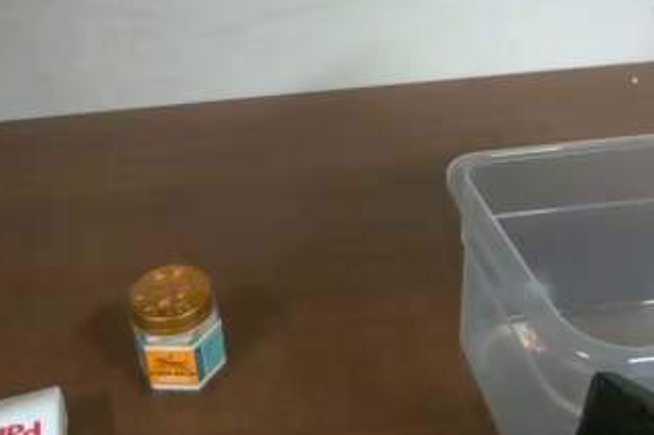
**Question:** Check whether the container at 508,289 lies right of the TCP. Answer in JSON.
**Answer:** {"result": true}

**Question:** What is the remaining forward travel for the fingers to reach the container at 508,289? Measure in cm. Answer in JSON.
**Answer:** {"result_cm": 11.6}

